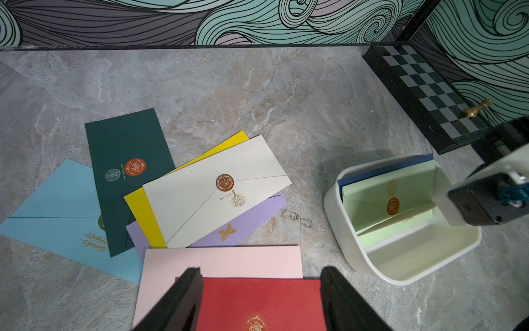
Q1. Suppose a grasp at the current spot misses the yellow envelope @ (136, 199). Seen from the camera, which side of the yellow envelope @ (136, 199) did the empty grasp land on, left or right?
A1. Right.

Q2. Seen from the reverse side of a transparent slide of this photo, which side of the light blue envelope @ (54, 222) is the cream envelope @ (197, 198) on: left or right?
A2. Left.

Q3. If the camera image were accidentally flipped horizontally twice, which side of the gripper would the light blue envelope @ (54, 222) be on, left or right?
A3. Left.

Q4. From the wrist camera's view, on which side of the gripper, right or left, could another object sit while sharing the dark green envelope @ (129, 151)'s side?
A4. Left.

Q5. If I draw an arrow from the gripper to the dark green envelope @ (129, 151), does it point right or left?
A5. Left.

